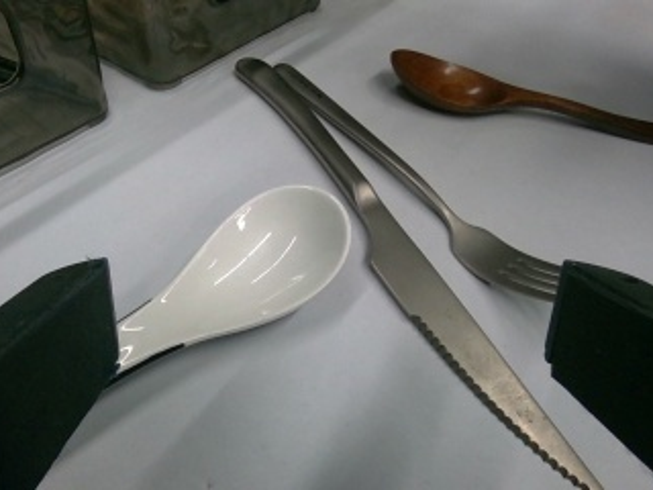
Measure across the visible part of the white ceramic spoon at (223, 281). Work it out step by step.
Physical size ≈ 3.1 cm
Endpoints: (200, 249), (256, 325)
Size in the image = √((256 − 200)² + (325 − 249)²) = 94 px
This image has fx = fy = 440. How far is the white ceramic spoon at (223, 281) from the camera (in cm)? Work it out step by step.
Depth = focal length × physical size / size in the image = 440 × 3.1 / 94 = 14.5 cm
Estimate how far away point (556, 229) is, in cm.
18.8
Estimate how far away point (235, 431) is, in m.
0.122
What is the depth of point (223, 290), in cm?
14.0
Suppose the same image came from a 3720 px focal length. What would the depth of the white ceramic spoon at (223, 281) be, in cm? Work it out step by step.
Depth = focal length × physical size / size in the image = 3720 × 3.1 / 94 = 122.7 cm
